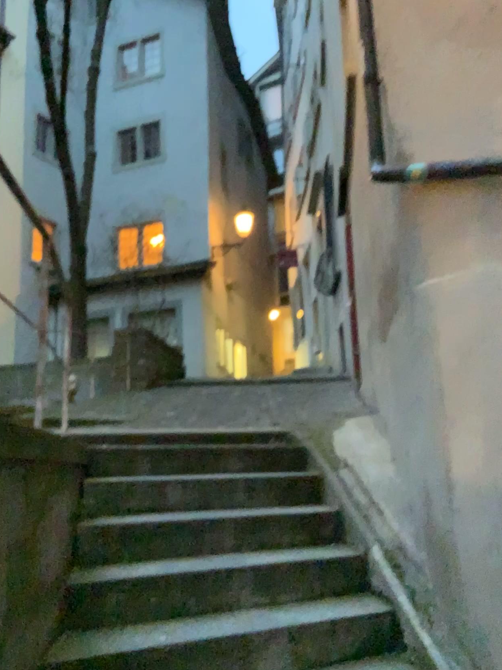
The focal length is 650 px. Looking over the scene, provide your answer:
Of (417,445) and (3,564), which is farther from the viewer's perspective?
(417,445)

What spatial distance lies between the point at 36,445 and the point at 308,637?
1397 mm

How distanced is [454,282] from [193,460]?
1923 mm

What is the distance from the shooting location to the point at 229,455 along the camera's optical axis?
404cm

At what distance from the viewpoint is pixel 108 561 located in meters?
2.74

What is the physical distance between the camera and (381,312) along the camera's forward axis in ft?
13.1

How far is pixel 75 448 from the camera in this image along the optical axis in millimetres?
2696

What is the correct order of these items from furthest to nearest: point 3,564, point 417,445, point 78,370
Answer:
point 78,370
point 417,445
point 3,564

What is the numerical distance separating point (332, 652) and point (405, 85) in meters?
2.45

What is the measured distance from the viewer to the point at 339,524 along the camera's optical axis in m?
3.38

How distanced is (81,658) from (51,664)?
0.10 meters

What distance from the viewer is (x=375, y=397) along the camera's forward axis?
14.5 ft

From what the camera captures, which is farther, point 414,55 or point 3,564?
point 414,55

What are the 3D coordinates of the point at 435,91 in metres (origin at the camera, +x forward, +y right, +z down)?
(2.85, 0.81, -1.07)

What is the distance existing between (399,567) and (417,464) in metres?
0.53

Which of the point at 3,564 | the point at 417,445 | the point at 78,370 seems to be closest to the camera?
the point at 3,564

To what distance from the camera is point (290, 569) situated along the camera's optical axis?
2959mm

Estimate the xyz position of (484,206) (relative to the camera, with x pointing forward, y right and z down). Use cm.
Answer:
(267, 96, -53)

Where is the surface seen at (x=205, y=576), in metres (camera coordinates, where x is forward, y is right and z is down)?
(2.79, -0.20, 1.04)

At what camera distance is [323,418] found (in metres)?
4.54

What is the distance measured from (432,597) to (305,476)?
1201 millimetres

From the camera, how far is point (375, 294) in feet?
13.2
